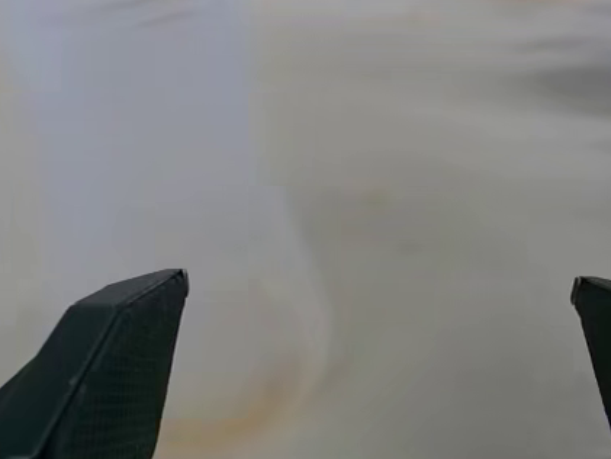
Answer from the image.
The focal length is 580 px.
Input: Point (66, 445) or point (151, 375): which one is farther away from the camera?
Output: point (151, 375)
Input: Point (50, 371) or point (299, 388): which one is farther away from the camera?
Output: point (299, 388)
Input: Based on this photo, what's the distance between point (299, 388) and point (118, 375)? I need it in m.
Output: 0.123
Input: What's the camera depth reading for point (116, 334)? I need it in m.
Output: 0.070
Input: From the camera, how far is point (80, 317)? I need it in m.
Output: 0.073
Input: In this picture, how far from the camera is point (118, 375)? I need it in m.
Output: 0.070
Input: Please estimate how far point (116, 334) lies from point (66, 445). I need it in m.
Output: 0.015
